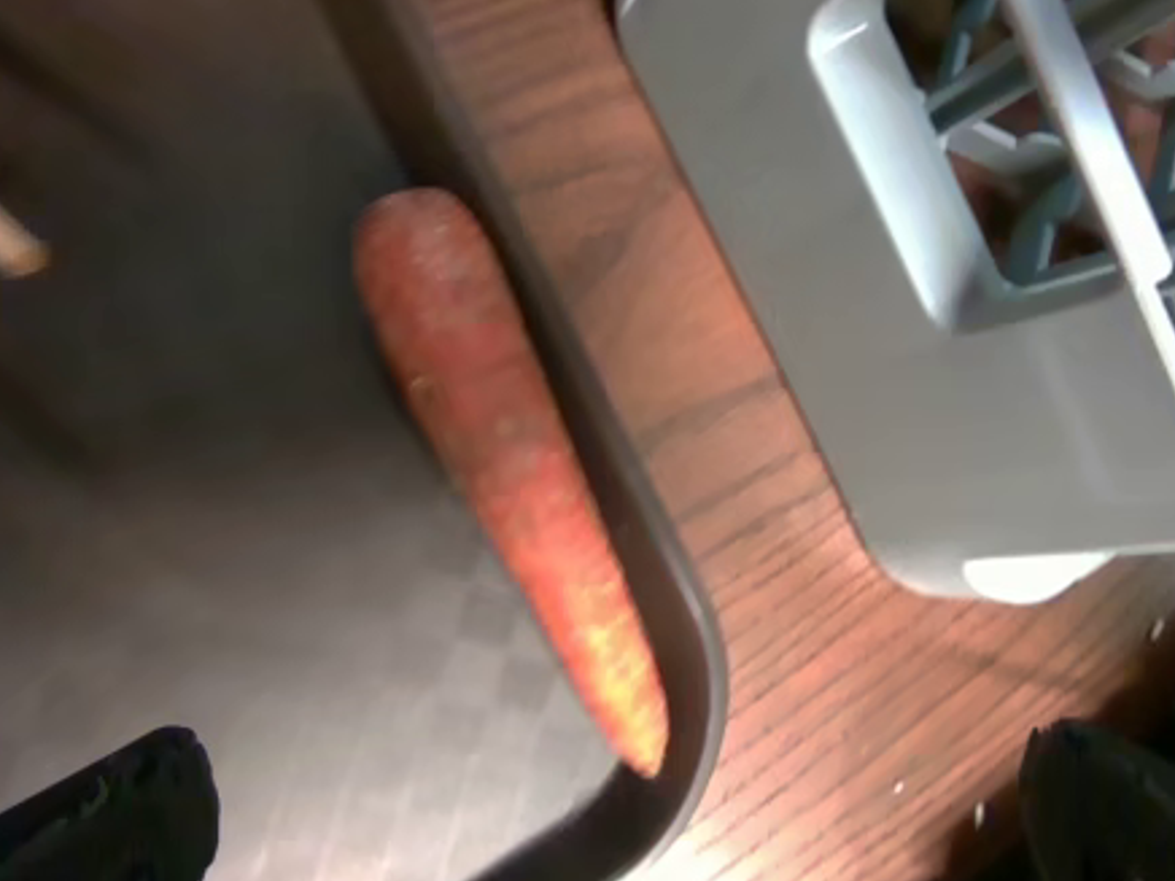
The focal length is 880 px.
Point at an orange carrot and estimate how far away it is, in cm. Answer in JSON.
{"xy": [440, 305], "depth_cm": 16.6}
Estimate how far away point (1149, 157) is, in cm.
24.2
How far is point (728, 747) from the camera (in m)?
0.215
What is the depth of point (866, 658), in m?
0.227
